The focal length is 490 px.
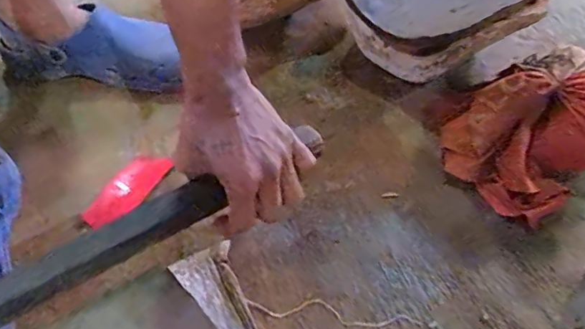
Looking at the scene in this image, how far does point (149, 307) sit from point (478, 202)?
1.229 feet

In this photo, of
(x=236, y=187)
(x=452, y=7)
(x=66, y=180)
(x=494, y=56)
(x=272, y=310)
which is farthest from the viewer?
(x=494, y=56)

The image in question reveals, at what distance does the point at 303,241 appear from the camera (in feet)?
1.767

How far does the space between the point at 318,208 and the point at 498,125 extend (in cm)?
23.3

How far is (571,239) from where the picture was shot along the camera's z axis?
1.734 feet

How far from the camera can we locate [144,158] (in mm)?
583

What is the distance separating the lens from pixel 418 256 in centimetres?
53.4

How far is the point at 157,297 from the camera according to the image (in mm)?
393

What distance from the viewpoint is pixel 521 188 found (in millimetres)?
555

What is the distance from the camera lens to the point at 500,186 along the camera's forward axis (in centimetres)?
56.5

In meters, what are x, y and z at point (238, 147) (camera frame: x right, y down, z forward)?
(-0.044, -0.014, 0.398)

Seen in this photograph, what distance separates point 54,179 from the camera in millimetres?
567

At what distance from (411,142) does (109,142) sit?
0.374 meters

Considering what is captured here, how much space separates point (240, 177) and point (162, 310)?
0.119m

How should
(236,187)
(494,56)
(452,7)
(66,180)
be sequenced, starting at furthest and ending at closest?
(494,56) → (452,7) → (66,180) → (236,187)

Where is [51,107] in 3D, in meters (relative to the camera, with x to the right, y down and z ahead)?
(-0.310, -0.073, 0.625)

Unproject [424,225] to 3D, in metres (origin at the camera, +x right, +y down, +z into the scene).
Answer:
(0.146, 0.067, 0.554)

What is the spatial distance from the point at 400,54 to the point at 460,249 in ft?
0.861

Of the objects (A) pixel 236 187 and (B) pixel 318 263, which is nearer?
(A) pixel 236 187

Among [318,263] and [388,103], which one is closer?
[318,263]

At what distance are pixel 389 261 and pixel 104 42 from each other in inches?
17.60

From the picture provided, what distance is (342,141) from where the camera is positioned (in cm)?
63.0

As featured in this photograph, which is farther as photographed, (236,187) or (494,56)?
(494,56)
